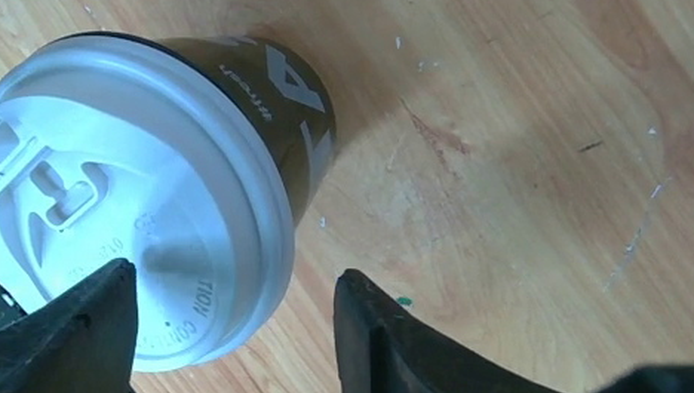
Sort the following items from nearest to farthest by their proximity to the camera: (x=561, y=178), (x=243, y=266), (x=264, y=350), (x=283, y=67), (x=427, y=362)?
(x=427, y=362) < (x=243, y=266) < (x=283, y=67) < (x=561, y=178) < (x=264, y=350)

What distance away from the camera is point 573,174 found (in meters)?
0.219

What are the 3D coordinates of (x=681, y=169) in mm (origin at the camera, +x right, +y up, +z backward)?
(101, 8, -210)

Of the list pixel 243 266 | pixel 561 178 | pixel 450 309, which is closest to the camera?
pixel 243 266

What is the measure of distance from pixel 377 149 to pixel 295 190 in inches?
2.82

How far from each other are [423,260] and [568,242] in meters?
0.050

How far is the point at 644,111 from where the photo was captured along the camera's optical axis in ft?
0.679

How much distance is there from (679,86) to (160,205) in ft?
0.515

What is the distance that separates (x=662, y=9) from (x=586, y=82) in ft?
0.090

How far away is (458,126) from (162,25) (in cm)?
11.8

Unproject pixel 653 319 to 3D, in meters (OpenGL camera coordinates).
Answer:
(0.102, -0.042, -0.229)

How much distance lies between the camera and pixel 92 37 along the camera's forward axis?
13.7 cm

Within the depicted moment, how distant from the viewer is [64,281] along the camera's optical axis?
157mm

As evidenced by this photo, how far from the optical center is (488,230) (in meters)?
0.234

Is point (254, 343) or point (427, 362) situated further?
point (254, 343)

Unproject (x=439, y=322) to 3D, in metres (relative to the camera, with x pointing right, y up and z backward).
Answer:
(0.034, -0.049, -0.252)

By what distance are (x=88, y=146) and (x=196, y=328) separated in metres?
0.050

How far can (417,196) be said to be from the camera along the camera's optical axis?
23.6cm

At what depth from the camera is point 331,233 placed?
0.251m

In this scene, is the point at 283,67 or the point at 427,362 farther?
the point at 283,67

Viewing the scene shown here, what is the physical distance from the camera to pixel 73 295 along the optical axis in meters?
0.112

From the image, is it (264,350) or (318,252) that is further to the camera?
(264,350)

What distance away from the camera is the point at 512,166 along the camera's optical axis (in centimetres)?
22.4
